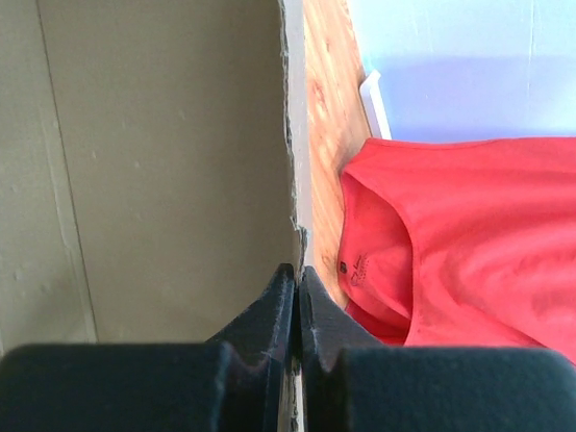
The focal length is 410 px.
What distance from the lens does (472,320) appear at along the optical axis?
0.51m

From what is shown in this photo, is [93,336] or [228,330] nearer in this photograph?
[228,330]

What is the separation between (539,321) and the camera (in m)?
0.48

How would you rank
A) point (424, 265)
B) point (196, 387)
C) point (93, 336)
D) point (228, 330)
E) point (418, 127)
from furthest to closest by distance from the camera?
1. point (418, 127)
2. point (424, 265)
3. point (93, 336)
4. point (228, 330)
5. point (196, 387)

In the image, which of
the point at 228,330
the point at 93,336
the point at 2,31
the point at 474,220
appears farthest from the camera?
the point at 474,220

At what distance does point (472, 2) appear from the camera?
0.53 meters

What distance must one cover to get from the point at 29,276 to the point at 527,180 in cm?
49.2

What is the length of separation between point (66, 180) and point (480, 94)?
596 millimetres

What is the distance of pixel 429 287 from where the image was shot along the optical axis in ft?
1.76

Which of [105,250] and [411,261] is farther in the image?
[411,261]

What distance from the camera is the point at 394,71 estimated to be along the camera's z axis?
654mm

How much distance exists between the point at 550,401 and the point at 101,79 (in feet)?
0.83

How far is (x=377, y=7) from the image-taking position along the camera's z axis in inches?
23.20

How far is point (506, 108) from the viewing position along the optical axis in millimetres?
623

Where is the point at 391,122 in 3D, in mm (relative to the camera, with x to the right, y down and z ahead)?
(187, -170, 731)

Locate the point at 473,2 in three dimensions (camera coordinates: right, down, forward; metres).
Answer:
(0.248, -0.286, 0.533)

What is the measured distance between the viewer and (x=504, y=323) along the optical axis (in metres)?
0.49

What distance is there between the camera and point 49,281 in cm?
26.7

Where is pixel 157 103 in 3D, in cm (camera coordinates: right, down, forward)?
(-6.8, -5.9, 21.5)

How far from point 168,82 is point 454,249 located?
42.6cm

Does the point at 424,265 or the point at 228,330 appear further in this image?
the point at 424,265

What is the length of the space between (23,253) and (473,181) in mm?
464

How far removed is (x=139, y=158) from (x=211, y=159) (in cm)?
5.5
